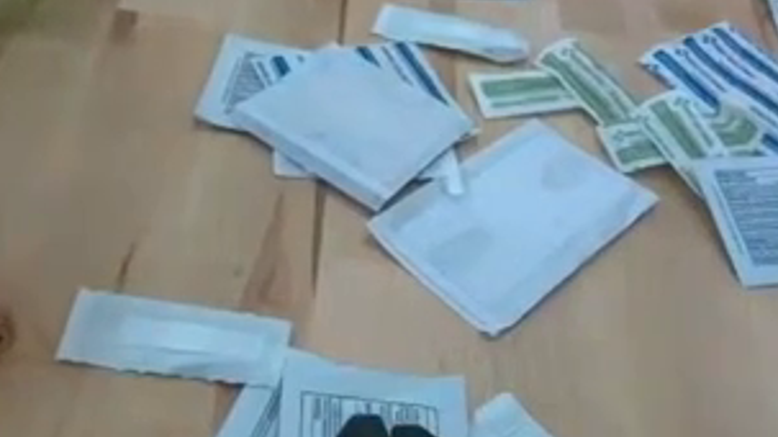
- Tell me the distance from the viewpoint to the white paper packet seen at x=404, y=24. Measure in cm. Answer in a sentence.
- The estimated depth of the white paper packet seen at x=404, y=24 from the camera is 32 cm.
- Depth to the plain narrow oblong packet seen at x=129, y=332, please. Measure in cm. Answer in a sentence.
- Measured from the camera, the plain narrow oblong packet seen at x=129, y=332 is 23 cm away.
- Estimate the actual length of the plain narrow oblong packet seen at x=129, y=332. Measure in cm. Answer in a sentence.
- The overall length of the plain narrow oblong packet seen at x=129, y=332 works out to 6 cm.
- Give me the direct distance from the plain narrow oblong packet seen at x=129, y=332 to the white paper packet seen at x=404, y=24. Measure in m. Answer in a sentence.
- The vector from the plain narrow oblong packet seen at x=129, y=332 to the white paper packet seen at x=404, y=24 has a length of 0.17 m.
